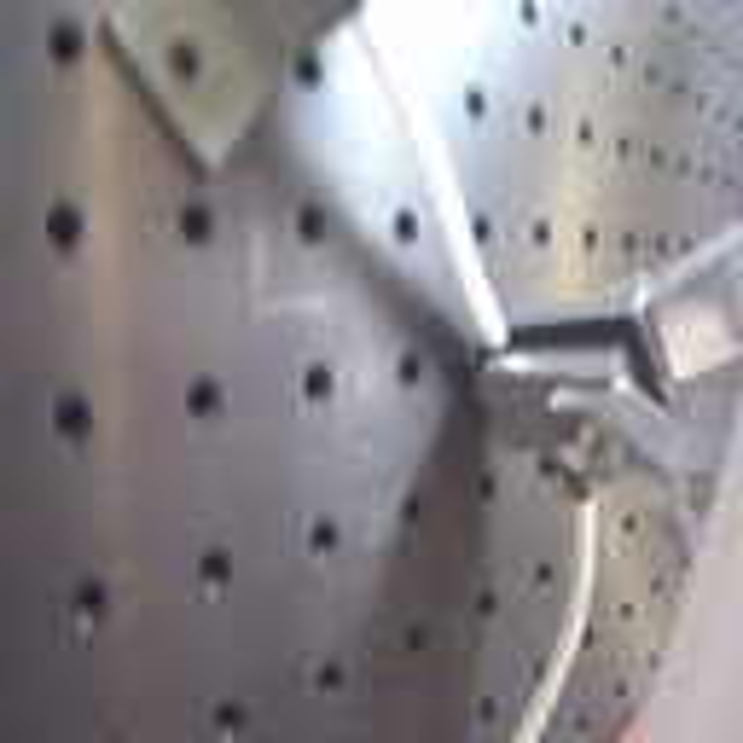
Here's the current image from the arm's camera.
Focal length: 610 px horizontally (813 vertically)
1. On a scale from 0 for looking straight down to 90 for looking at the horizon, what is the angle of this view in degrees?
about 36 degrees
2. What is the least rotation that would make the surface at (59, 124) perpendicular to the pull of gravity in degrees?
about 0 degrees
